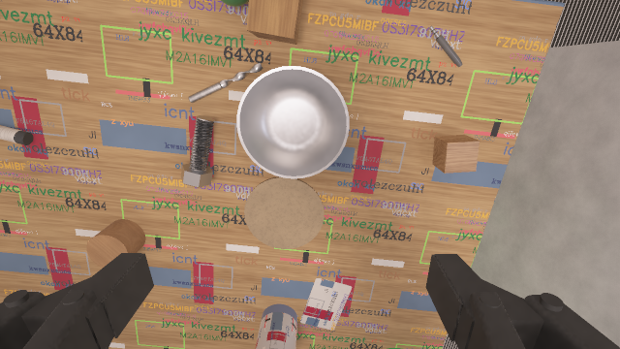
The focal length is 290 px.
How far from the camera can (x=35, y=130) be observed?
0.341m

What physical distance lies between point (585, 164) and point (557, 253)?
17.2cm

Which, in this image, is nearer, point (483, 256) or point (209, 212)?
point (209, 212)

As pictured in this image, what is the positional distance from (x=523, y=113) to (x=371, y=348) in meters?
0.392

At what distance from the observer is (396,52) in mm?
310

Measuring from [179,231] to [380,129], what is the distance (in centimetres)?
29.0

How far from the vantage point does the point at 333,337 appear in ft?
1.461

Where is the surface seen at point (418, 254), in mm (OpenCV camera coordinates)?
(149, 109, 394)

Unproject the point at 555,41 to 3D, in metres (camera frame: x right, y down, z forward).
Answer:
(0.977, -0.530, 1.148)

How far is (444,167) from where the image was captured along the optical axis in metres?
0.318

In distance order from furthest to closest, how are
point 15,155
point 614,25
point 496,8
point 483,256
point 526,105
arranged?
point 614,25, point 483,256, point 15,155, point 526,105, point 496,8

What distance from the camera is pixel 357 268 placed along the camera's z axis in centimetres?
40.2

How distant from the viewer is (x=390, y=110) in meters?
0.330

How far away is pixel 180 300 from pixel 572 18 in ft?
5.259

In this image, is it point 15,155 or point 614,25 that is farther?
point 614,25

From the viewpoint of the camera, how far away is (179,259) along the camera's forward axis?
40.0 centimetres

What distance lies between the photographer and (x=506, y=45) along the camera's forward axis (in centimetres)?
30.6
